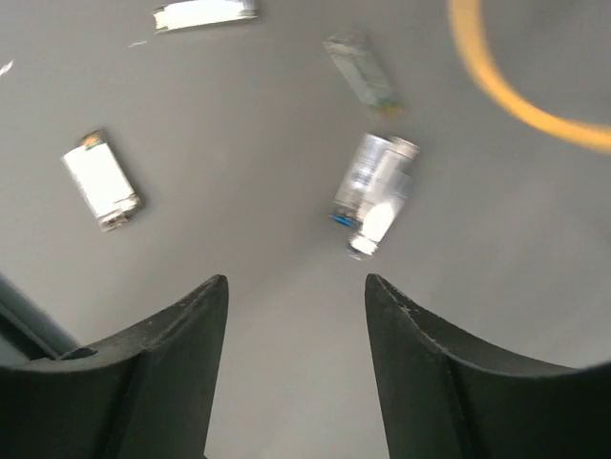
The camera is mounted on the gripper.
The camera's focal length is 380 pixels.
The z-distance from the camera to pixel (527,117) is 0.228 m.
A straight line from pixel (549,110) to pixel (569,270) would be 0.107 m long.
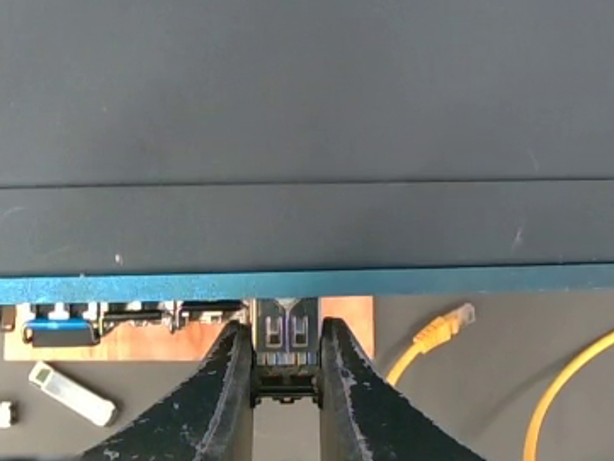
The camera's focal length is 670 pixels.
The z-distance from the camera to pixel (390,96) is 0.124 m.
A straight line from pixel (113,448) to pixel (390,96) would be 0.078 m long.
